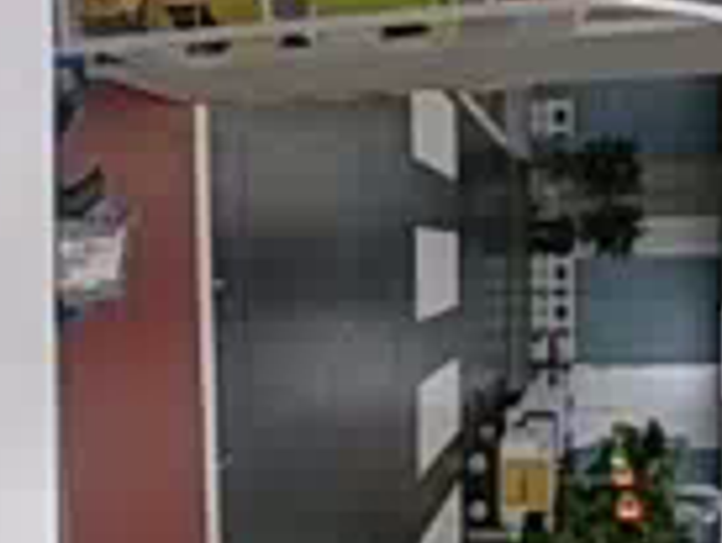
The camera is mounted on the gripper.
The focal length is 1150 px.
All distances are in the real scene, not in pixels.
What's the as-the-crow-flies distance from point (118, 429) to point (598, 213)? ~31.4 feet
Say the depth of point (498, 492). ~28.6 feet
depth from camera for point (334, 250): ~15.7 feet
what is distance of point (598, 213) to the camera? ~38.5 feet
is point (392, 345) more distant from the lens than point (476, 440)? No
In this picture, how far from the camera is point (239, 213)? ~11.9 feet
